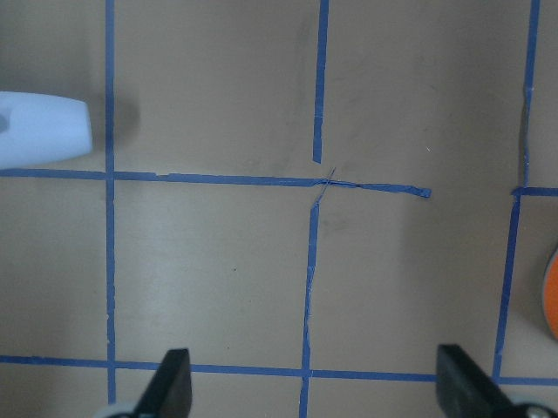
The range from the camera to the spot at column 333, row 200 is 48.2 cm.
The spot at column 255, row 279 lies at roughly 49.5 cm from the camera.
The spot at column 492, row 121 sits 46.8 cm from the camera.
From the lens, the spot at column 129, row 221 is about 48.8 cm away.
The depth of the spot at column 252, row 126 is 47.2 cm.
